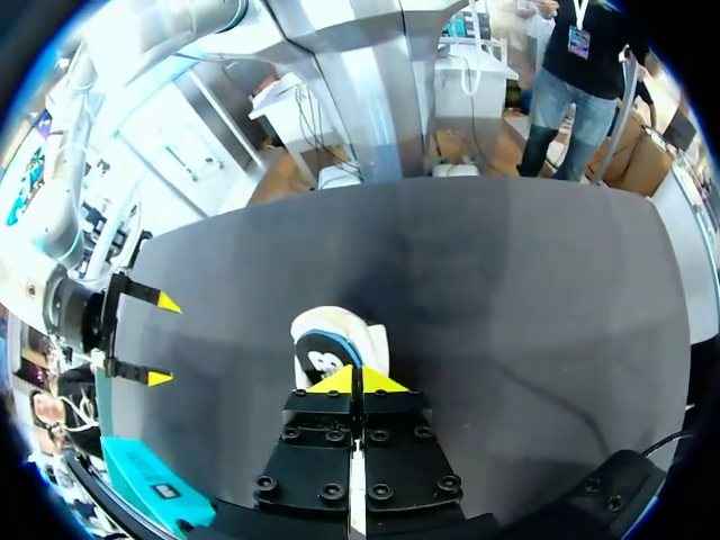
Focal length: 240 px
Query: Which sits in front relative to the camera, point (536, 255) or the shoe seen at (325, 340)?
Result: shoe seen at (325, 340)
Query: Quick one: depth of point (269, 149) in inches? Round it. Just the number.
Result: 74
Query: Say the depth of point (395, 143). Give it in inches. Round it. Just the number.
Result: 24
